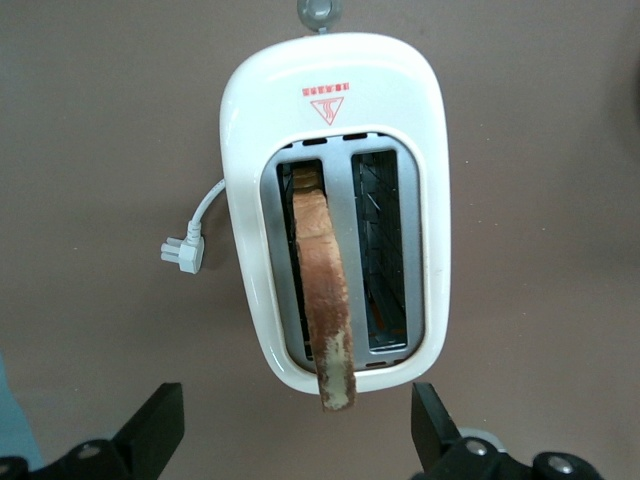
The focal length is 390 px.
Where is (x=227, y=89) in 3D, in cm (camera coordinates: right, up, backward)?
(-5.0, 8.1, -20.2)

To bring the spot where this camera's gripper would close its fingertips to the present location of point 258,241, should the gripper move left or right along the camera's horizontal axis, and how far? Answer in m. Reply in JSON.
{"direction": "left", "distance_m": 0.027}

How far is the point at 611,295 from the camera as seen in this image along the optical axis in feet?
1.422

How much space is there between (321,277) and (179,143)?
0.259 meters

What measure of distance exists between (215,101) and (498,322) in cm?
37.8

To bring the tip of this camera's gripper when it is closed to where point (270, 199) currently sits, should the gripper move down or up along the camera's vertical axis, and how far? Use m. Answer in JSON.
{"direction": "up", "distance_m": 0.087}

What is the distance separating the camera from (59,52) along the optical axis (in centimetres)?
33.0

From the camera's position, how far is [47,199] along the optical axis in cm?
36.9

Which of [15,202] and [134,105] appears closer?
[134,105]

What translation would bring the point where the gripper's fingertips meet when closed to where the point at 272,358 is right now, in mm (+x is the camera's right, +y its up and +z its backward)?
(-22, -11, -85)

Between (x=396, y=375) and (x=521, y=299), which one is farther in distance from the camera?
(x=521, y=299)

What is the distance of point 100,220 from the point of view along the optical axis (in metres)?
0.378

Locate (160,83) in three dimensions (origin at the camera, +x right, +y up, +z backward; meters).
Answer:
(-0.145, 0.143, -0.341)

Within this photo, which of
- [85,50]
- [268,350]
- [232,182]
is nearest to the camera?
[232,182]

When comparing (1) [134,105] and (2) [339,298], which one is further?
(1) [134,105]

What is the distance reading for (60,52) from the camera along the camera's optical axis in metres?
0.330

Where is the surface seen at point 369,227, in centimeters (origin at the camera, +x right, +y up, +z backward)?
(2.9, 1.0, -24.4)

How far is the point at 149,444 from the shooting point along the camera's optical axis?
12.1cm

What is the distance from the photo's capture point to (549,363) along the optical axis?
0.459 m

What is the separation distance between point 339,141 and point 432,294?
4.29 inches

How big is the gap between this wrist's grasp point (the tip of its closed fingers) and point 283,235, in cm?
9.3

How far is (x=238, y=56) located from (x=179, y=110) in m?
0.072

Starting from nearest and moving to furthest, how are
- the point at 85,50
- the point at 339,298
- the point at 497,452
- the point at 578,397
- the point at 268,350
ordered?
the point at 497,452 → the point at 339,298 → the point at 268,350 → the point at 85,50 → the point at 578,397

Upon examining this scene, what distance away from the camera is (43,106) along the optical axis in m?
0.343

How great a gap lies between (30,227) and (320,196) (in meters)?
0.328

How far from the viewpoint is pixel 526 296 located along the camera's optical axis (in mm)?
429

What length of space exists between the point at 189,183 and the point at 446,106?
0.832ft
